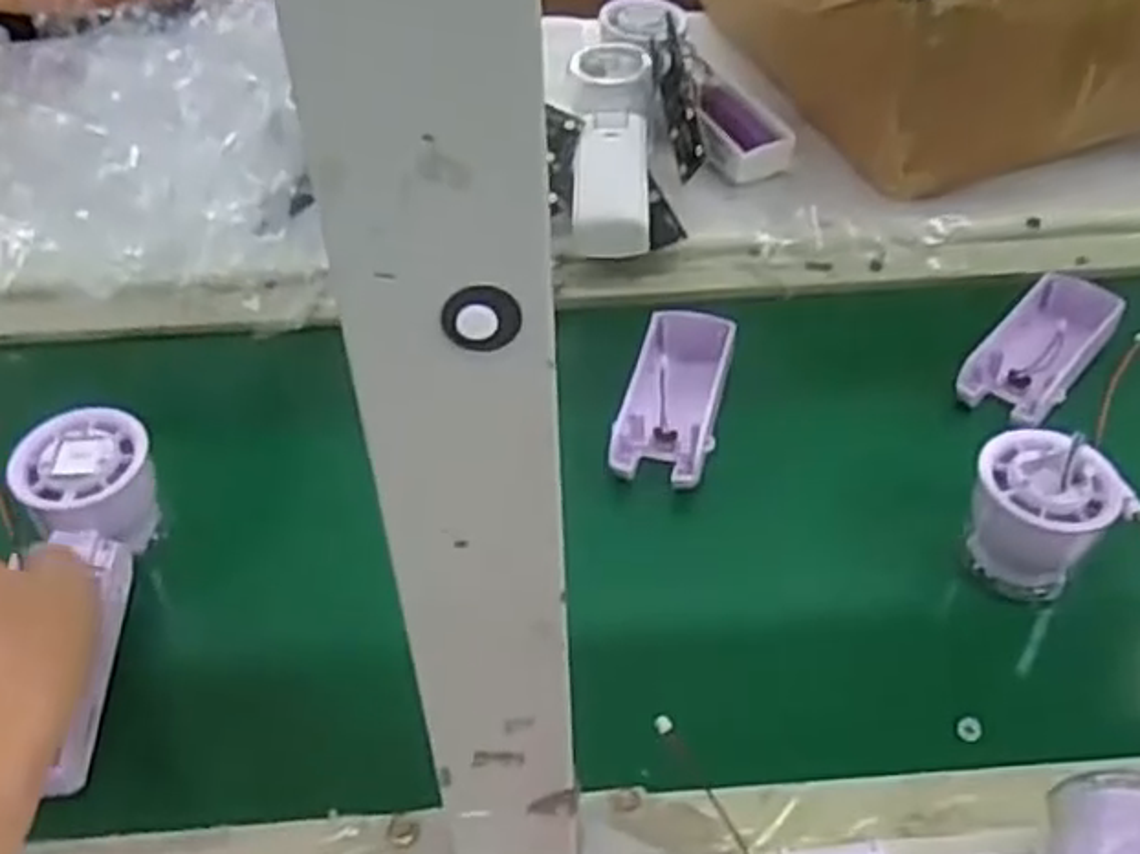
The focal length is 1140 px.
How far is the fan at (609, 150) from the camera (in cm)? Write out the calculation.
Edge pixels: (609, 42), (609, 259)
Real span ≈ 13.2 cm
Apparent span = 259 - 42 = 217 px
Depth = focal length * real span / apparent span = 1140 * 13.2 / 217 = 69.3 cm
